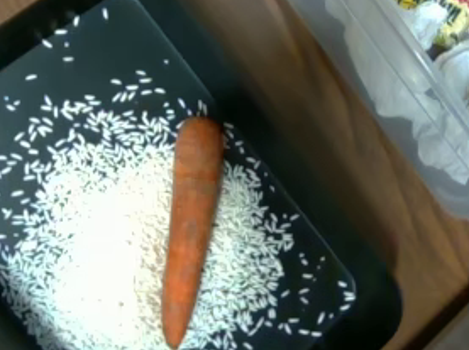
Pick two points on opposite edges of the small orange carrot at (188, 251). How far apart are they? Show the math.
True size ≈ 12.9 cm
Edges: (179, 344), (202, 117)
Size in the image = sqrt((202 - 179)^2 + (344 - 117)^2) = 228 px
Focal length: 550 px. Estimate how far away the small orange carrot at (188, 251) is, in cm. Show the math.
Distance from the camera = focal length * true size / size in the image = 550 * 12.9 / 228 = 31.1 cm
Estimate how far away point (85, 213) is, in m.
0.32
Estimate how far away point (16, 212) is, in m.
0.31
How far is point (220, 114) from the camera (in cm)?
34.1
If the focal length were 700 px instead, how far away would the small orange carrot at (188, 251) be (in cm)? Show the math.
Distance from the camera = focal length * true size / size in the image = 700 * 12.9 / 228 = 39.6 cm
